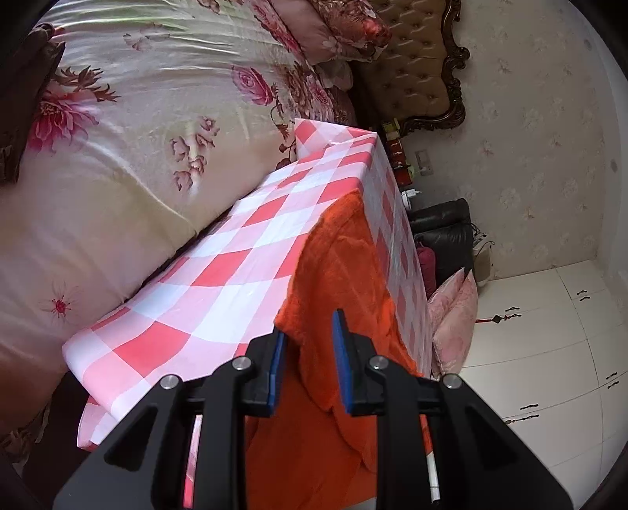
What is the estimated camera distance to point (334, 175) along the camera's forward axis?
0.305 meters

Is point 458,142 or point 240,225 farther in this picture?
point 458,142

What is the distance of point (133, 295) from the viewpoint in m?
0.232

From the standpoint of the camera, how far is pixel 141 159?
0.775 feet

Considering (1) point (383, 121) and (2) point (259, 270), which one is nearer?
(2) point (259, 270)

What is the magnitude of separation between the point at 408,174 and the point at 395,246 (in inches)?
41.74

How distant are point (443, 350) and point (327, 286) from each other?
4.023ft

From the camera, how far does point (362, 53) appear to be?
83.3 centimetres

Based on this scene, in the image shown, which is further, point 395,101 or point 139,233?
point 395,101

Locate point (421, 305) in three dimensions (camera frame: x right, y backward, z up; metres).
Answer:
(0.291, -0.598, -0.123)

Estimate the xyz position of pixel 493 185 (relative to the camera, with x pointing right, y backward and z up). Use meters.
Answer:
(1.221, -1.256, 0.497)

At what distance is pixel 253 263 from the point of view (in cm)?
20.7

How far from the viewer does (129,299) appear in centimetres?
22.7

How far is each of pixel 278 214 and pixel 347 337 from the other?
0.203 metres

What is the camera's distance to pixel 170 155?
27.7 cm

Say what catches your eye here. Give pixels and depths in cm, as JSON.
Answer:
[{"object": "tufted headboard", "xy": [420, 66], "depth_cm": 94.4}, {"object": "floral satin bedspread", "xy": [137, 118], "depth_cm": 22.3}, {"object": "pink-checked tablecloth", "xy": [219, 283], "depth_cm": 20.5}]

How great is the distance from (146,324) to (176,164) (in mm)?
225

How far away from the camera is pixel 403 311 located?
37.6cm
